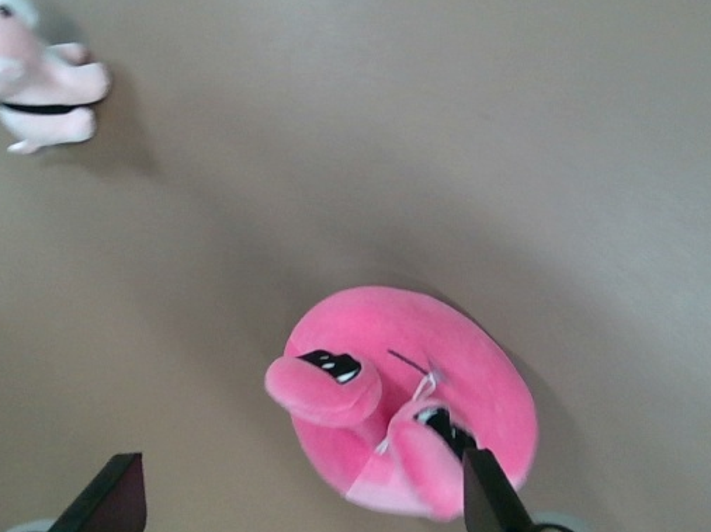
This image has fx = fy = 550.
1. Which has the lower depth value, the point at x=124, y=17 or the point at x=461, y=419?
point at x=461, y=419
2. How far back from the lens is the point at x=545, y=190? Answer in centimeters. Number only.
41.9
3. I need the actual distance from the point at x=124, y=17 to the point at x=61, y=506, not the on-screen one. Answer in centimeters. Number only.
56.5
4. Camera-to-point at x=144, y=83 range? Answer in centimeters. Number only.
57.5
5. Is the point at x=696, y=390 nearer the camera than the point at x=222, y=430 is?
yep
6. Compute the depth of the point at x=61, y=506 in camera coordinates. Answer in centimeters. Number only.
62.5
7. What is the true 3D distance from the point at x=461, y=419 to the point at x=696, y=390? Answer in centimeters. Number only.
19.2
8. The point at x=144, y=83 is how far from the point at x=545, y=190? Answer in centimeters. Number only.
42.7
